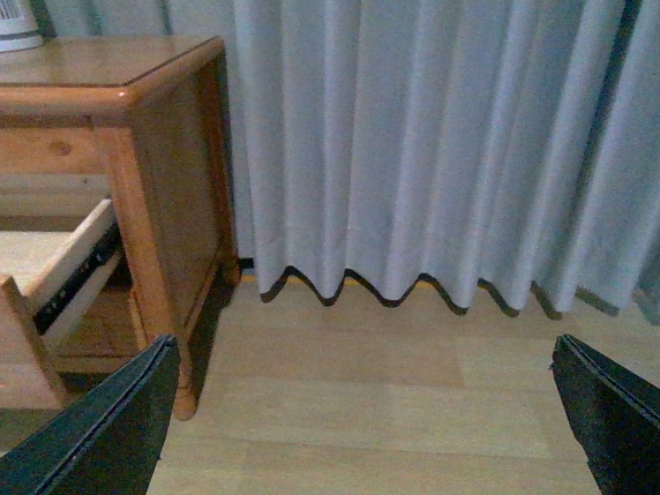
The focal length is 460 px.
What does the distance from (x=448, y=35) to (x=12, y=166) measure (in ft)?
2.012

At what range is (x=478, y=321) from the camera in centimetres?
95.4

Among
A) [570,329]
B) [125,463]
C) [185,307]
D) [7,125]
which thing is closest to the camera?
[125,463]

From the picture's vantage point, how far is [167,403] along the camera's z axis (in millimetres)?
93

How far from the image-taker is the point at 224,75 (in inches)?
30.79

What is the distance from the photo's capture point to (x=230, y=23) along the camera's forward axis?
2.437 feet

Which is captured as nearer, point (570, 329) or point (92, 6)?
point (92, 6)

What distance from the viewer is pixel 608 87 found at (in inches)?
28.46

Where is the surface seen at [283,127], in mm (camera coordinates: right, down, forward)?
(-82, -211, 806)

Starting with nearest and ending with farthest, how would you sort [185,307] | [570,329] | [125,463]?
[125,463] → [185,307] → [570,329]

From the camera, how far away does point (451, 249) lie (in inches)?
35.41

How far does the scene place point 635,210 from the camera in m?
0.821

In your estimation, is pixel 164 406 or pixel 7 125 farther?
pixel 7 125

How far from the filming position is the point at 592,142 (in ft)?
2.539

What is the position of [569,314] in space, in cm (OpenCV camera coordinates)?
(51.0, 14.3, 97.8)

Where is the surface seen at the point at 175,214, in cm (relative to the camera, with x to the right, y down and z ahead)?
(-20.5, -4.4, 60.8)

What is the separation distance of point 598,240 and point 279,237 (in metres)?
0.615

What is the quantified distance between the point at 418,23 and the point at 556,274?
0.546 meters

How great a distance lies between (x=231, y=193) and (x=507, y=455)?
2.119ft

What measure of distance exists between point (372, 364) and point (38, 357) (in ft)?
1.882

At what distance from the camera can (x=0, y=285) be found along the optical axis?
34.1cm

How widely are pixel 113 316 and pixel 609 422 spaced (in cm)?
60.5
